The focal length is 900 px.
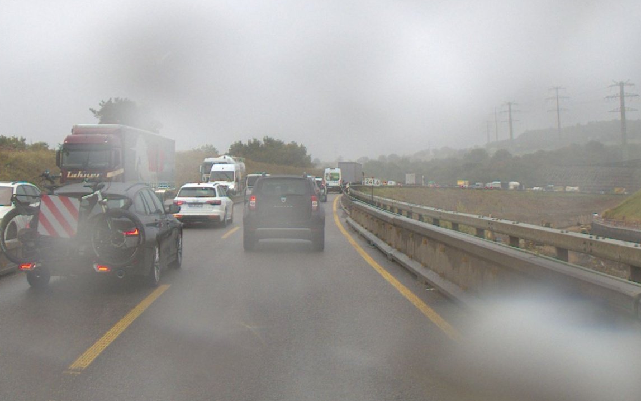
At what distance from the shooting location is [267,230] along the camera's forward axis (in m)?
18.9

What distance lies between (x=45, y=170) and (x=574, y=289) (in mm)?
70138

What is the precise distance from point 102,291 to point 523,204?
5056mm

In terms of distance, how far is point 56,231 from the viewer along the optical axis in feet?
35.4

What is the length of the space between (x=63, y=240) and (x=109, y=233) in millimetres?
561

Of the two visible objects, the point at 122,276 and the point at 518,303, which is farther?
the point at 122,276

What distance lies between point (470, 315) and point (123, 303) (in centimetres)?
419

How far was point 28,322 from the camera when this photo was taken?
1060cm

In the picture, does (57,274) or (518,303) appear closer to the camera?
(518,303)

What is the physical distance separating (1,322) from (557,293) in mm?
6504

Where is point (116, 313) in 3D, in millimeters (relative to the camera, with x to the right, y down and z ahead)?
(-2471, 1303, 10873)

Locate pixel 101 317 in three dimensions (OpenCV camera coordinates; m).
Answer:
(-2.64, 1.35, 10.80)

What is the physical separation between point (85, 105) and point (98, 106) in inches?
6.2

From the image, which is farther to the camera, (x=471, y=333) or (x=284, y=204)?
(x=284, y=204)

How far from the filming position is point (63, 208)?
35.5 feet

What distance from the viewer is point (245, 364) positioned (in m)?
7.48

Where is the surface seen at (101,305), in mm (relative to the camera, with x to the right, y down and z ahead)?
(-2641, 1201, 10821)

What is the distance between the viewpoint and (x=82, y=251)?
1085 cm

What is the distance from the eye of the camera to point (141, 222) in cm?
1098

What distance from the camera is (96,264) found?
10848 millimetres

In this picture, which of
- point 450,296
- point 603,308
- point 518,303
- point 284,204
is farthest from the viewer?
point 284,204

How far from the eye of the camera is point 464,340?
28.2 ft

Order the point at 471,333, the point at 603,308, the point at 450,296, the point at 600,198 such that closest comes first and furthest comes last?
1. the point at 603,308
2. the point at 600,198
3. the point at 471,333
4. the point at 450,296
